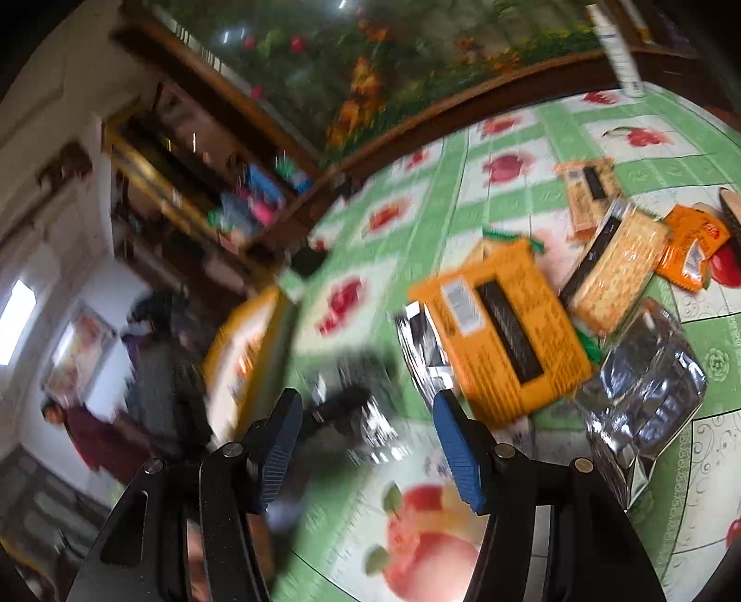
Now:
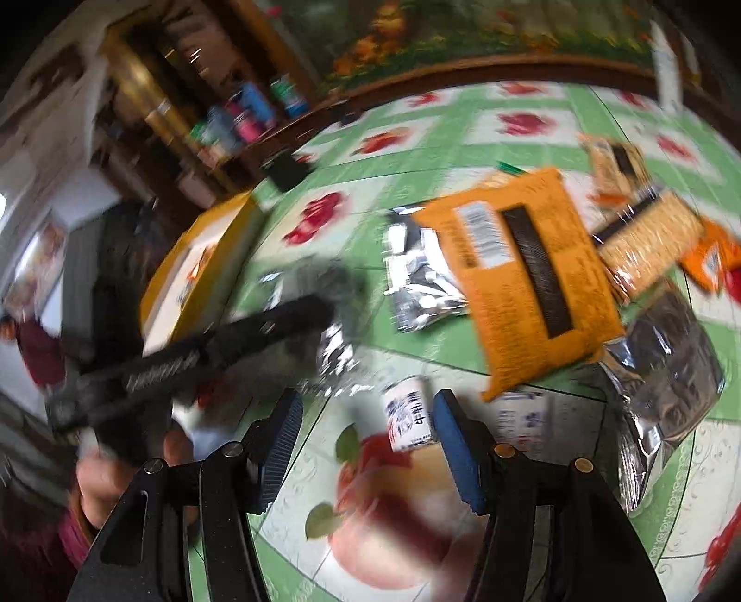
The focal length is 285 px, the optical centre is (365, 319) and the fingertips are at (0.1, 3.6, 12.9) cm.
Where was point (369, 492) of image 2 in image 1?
[412, 534]
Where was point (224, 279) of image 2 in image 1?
[271, 373]
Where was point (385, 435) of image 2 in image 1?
[420, 487]
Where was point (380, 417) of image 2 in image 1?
[415, 473]
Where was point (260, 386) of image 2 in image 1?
[317, 462]
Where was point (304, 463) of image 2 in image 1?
[358, 516]
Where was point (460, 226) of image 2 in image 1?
[444, 304]
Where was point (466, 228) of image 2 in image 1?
[449, 306]
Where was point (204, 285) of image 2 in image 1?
[255, 381]
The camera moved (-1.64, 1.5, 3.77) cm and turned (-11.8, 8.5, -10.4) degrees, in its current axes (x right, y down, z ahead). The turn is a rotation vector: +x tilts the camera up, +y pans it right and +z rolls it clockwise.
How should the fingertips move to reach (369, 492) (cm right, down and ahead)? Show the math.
Match in image 1: (412, 534)
Lens distortion: too large to triangulate
Depth ≈ 12.1 cm
Right of the camera ≈ 0.2 cm
Down from the camera ≈ 8.5 cm
Offset = (right, down, depth) - fingertips = (0.2, 8.5, 12.1) - (0.1, 3.6, 12.9) = (0.1, 4.9, -0.8) cm
Would closing now pinch that exact spot? no
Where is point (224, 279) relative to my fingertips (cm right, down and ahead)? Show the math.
Match in image 1: (271, 373)
Lens distortion: too large to triangulate
Depth ≈ 28.3 cm
Right of the camera ≈ -15.4 cm
Down from the camera ≈ -4.4 cm
Offset = (right, down, depth) - fingertips = (-15.4, -4.4, 28.3) - (0.1, 3.6, 12.9) = (-15.5, -8.0, 15.4) cm
Would closing now pinch that exact spot? no
